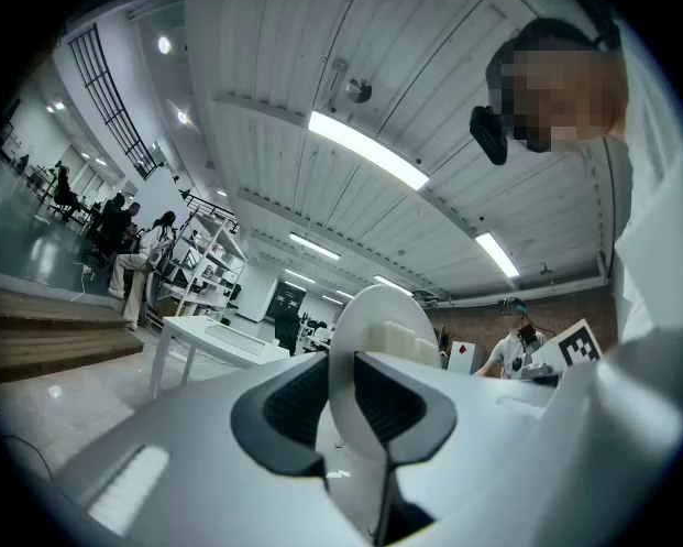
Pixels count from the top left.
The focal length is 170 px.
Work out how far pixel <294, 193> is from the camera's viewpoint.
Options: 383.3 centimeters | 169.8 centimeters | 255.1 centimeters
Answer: 255.1 centimeters
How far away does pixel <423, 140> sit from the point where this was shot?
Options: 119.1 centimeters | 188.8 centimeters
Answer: 119.1 centimeters
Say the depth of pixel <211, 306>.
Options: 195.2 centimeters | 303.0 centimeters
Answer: 303.0 centimeters
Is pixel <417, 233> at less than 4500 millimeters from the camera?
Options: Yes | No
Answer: Yes
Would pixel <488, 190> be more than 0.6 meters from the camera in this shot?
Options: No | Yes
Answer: Yes
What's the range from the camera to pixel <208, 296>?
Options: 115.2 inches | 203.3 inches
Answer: 115.2 inches
